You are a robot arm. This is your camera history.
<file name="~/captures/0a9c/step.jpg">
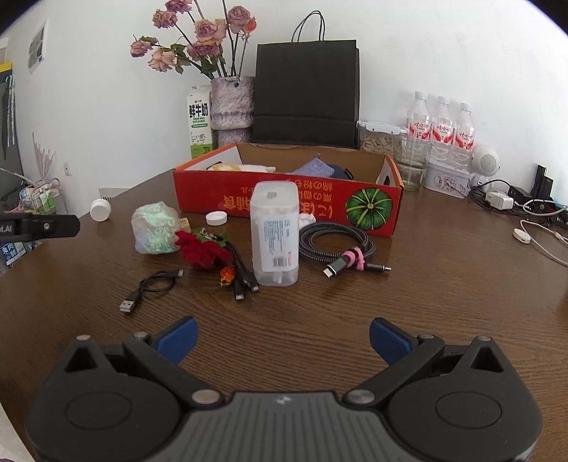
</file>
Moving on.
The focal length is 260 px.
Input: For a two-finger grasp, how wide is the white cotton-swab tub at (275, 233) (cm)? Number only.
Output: 4.1
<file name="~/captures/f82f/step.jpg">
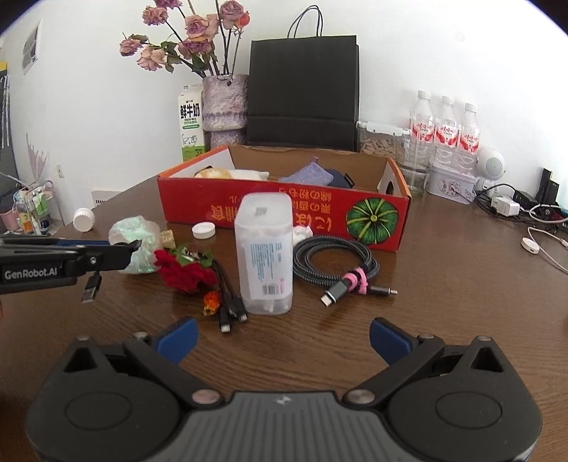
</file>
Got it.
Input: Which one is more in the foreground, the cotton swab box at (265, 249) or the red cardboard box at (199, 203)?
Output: cotton swab box
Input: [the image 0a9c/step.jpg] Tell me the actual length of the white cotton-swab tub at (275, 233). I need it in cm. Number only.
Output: 10.1
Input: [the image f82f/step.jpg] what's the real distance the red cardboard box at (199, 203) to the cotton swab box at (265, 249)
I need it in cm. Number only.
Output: 18.8
